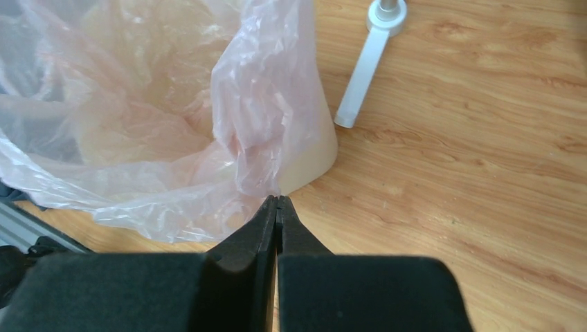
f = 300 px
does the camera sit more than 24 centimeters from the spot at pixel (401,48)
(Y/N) Y
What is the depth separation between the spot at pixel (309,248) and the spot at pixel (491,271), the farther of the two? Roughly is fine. 30 centimeters
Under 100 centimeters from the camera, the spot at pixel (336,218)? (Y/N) Y
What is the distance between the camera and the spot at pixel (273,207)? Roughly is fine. 12 centimeters
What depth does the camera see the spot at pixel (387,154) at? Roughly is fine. 44 centimeters
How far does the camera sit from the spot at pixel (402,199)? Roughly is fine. 42 centimeters
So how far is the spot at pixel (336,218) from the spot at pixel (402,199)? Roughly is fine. 10 centimeters
